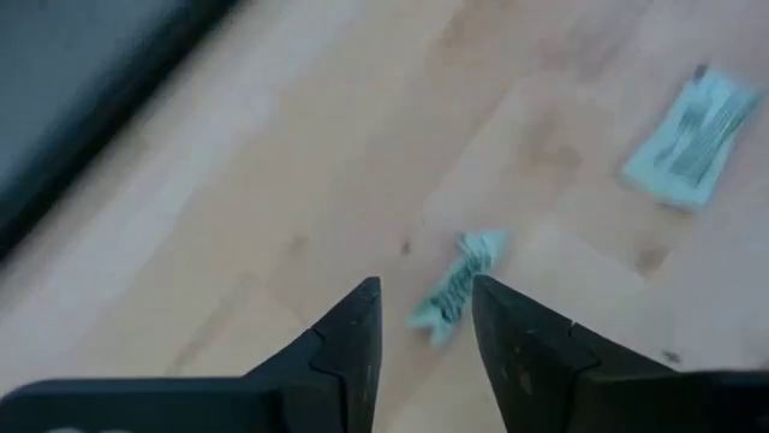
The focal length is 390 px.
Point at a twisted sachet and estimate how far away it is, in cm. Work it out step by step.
Position in the image: (455, 283)
Opposite edges: (428, 330), (490, 230)
Size in pixels = √((490 − 428)² + (330 − 230)²) = 118 px
Real size ≈ 4.9 cm
Distance = focal length × real size / size in pixels = 390 × 4.9 / 118 = 16.2 cm
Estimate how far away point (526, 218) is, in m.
0.166
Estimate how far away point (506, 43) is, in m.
0.190
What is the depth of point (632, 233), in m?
0.157
